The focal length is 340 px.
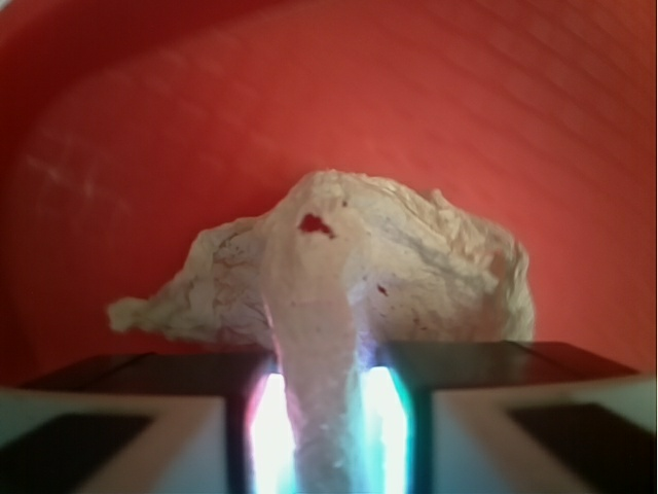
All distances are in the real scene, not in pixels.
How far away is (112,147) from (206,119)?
0.073ft

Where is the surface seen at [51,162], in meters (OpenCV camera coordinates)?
(-0.060, -0.021, 0.073)

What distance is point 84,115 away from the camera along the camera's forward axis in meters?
0.074

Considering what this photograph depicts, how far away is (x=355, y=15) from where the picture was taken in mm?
79

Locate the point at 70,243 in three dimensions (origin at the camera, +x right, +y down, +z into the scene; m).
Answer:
(-0.056, -0.002, 0.075)

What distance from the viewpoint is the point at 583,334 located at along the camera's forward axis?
90 mm

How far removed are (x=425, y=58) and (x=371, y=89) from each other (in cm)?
1.6

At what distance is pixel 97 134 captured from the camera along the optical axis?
2.94 inches

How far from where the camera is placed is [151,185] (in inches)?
3.03

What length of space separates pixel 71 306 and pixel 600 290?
13.9 centimetres

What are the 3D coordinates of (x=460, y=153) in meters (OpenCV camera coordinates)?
(0.037, -0.025, 0.084)

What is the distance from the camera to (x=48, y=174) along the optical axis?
0.074 metres

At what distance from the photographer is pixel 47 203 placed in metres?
0.074

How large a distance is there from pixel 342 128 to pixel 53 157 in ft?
0.221

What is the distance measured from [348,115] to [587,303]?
0.084m

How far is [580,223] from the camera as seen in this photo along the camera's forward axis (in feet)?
0.290

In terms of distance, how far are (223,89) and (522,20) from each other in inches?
3.18

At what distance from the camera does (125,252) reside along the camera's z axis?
7.7 centimetres
